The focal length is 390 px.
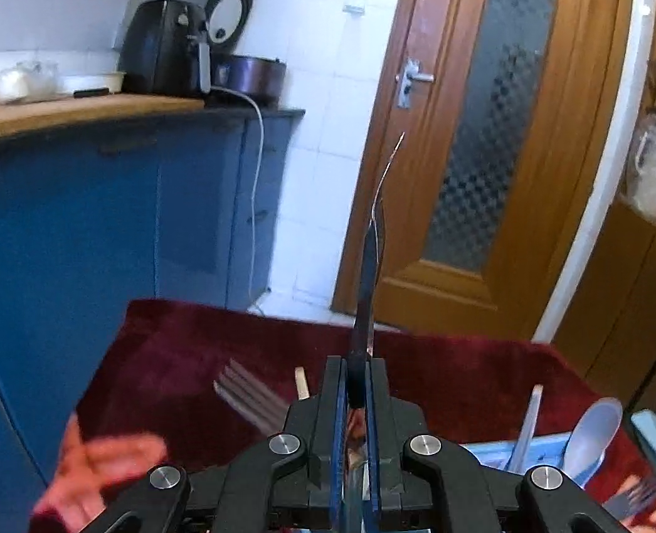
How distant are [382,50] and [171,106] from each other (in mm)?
861

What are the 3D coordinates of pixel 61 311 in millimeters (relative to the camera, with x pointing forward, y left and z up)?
(553, 465, -77)

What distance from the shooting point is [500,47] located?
3.587ft

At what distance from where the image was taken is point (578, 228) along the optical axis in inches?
48.98

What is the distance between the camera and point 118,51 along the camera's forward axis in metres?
0.984

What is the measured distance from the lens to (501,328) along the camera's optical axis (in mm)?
1467

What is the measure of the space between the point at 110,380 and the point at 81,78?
739 millimetres

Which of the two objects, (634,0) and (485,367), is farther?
(634,0)

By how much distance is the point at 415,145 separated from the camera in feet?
4.263

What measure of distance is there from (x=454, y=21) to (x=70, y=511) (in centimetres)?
150.0

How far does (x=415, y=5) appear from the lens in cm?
110.6

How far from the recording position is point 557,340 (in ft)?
4.079

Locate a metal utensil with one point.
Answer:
(369,278)

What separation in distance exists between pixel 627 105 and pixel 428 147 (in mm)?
804

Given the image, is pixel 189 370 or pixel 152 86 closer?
pixel 189 370

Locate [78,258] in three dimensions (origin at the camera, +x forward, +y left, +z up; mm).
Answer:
(572, 436, 14)

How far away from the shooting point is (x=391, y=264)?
1490 millimetres
